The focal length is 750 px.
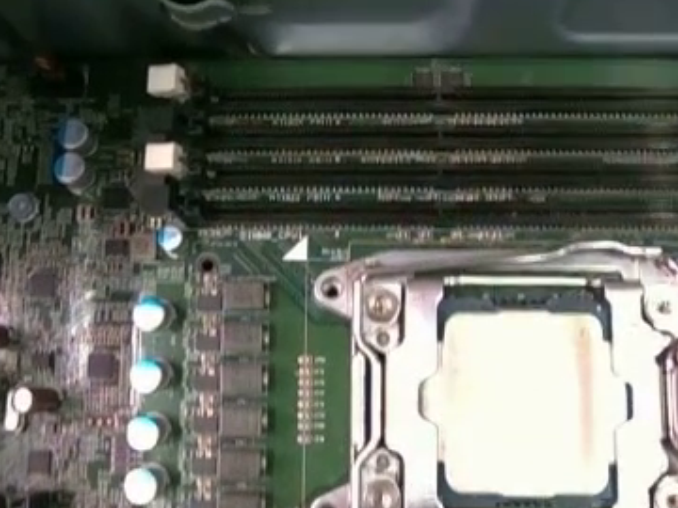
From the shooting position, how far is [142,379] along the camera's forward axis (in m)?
0.180

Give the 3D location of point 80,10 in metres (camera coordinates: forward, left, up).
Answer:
(0.182, 0.062, 0.059)

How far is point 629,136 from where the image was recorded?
0.192m

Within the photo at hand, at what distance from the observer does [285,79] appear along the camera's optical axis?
201mm

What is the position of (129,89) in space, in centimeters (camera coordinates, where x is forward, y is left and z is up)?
(20.3, 5.6, 4.4)

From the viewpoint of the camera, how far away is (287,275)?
19.2cm

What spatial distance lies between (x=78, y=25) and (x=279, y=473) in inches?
4.81

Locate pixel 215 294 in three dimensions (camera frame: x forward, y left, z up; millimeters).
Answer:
(191, 31, -10)

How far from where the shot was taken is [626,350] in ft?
0.584

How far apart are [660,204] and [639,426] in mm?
56

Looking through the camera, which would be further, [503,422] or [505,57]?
[505,57]

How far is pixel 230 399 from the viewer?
0.185 metres

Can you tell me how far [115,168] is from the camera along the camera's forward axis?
0.651 feet

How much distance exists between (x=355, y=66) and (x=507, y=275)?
69 mm

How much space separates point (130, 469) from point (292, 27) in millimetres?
119

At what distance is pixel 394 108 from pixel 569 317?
70 millimetres

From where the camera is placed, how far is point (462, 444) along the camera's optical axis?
17.5 centimetres

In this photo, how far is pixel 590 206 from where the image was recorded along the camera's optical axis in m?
0.190

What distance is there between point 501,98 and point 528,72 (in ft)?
0.034

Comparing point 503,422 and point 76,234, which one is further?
point 76,234
